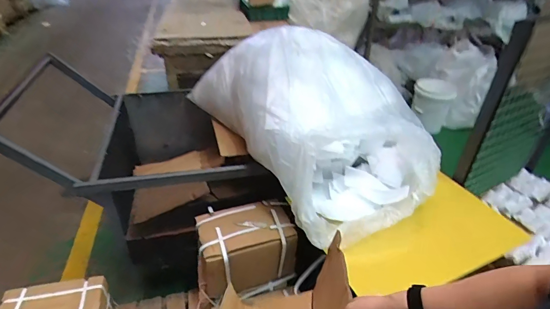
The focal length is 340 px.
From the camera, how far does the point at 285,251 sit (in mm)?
1127

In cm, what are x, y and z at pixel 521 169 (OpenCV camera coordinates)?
(119.2, 7.2, 163.4)

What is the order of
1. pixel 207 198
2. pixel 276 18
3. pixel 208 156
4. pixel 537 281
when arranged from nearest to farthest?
pixel 537 281, pixel 207 198, pixel 208 156, pixel 276 18

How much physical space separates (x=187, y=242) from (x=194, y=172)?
0.358m

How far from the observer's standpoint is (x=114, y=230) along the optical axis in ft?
4.203

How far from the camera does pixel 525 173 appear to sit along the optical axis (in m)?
1.637

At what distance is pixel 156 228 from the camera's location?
4.329ft

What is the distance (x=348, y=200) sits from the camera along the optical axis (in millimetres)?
1143

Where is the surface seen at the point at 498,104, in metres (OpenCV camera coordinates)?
(0.789, -0.179, 1.195)

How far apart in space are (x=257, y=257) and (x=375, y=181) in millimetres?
474

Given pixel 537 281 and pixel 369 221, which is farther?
pixel 369 221

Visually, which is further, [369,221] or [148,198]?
[148,198]

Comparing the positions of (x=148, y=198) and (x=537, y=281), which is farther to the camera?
(x=148, y=198)

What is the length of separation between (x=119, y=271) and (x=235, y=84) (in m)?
0.919

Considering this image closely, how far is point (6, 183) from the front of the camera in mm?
1707

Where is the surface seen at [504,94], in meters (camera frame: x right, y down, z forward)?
(0.807, -0.211, 1.188)

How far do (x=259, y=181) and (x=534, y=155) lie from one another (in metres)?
1.429

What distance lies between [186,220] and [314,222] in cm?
62.9

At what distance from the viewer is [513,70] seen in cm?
116.0

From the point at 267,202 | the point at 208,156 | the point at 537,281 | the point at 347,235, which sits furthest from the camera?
the point at 208,156

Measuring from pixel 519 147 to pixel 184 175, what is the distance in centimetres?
142.6

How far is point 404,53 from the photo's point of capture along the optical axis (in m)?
2.659

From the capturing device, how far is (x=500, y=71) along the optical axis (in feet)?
4.060
